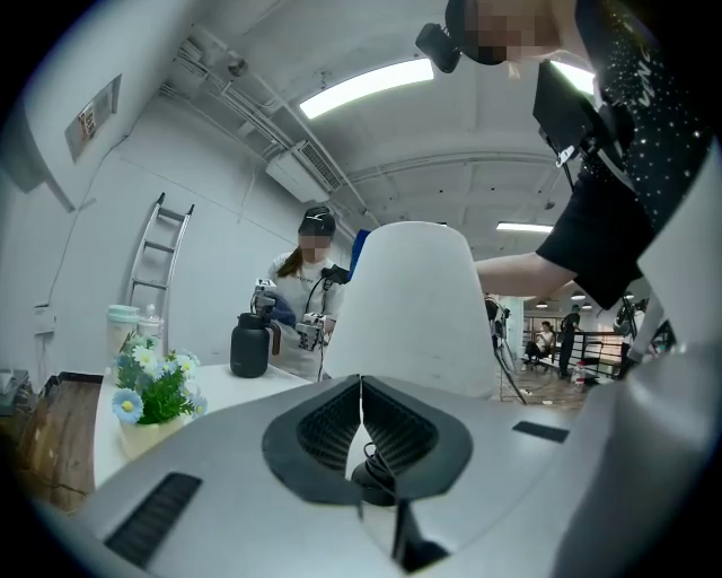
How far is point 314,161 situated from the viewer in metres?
1.924

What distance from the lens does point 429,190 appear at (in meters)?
2.983

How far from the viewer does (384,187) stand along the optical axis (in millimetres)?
3126

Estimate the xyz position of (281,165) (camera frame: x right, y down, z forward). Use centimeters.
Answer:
(-108.9, -173.7, 191.0)

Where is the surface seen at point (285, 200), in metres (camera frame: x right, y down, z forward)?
(-1.285, -1.570, 2.598)

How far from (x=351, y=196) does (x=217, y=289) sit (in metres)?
3.051

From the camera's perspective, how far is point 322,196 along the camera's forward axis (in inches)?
101.27

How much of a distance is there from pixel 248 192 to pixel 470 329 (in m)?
2.878

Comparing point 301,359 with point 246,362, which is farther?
point 301,359

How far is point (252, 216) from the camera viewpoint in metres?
2.107

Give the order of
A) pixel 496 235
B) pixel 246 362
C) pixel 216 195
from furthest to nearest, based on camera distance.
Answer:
pixel 496 235 > pixel 216 195 > pixel 246 362

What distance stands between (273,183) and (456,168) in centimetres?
305.5

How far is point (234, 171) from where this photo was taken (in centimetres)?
170.1

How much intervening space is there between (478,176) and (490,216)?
4.526 feet

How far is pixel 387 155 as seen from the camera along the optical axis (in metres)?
2.241

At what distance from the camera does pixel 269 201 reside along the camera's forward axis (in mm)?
2308

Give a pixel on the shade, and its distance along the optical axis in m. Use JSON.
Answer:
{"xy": [412, 307], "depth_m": 0.136}

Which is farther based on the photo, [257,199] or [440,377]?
[257,199]
